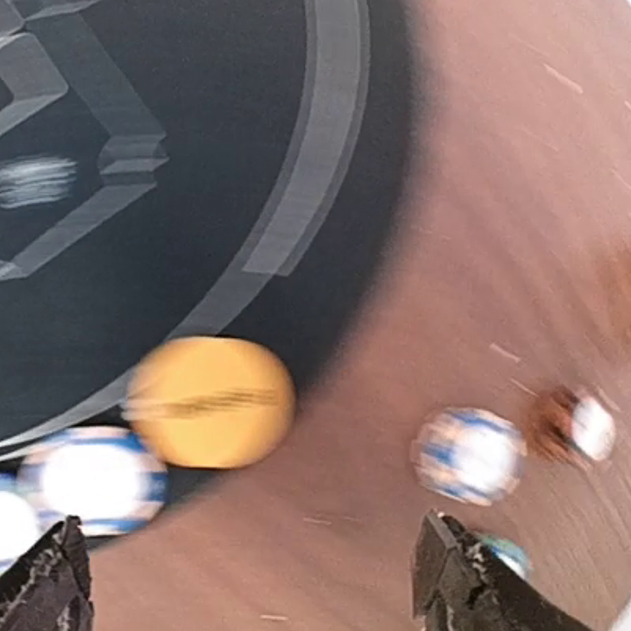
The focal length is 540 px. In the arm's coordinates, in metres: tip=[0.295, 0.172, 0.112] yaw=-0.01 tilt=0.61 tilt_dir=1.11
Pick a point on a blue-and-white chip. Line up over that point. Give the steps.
Blue-and-white chip: pixel (99, 474)
Spot straight below the gripper: (179, 452)
Error right in the picture ≈ -0.030 m
Error up in the picture ≈ -0.005 m
Picture right, in the arm's axes = (cos(yaw), sin(yaw)) = (cos(-0.01), sin(-0.01)) = (1.000, -0.010)
Picture up, in the arm's axes = (-sin(yaw), cos(yaw)) = (0.010, 1.000)
Move = error right * picture right + error up * picture up = -0.030 * (1.000, -0.010) + (-0.005) * (0.010, 1.000) = (-0.030, -0.005) m
Goal = tip + move = (0.295, 0.172) + (-0.030, -0.005) = (0.265, 0.167) m
Length of the move = sqrt((-0.030)^2 + (-0.005)^2) = 0.030 m
Lined up before moving (within 0.02 m)? 0.030 >= 0.02, so no
